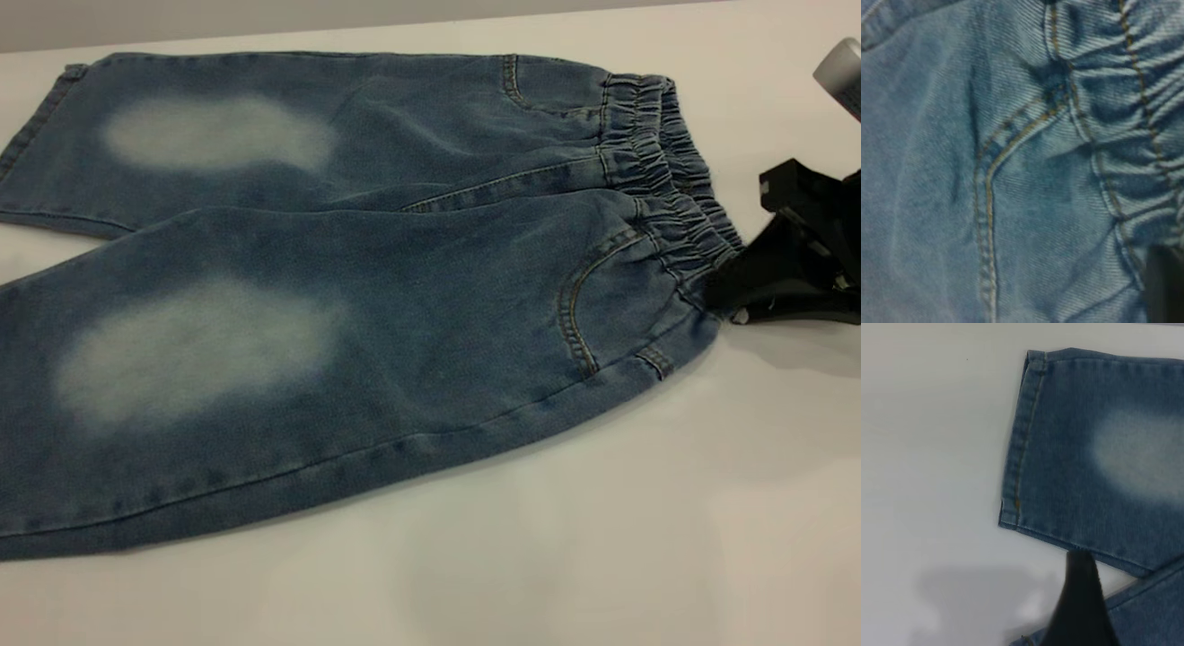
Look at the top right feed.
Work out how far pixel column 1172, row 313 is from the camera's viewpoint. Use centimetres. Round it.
That's 9 cm.
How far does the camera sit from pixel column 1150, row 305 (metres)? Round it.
Close to 0.12 m.
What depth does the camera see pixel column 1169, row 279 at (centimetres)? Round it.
10 cm or so.
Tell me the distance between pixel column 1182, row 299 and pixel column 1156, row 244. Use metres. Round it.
Around 0.04 m.
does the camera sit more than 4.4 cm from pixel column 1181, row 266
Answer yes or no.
yes
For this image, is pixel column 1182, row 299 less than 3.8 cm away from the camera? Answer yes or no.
no
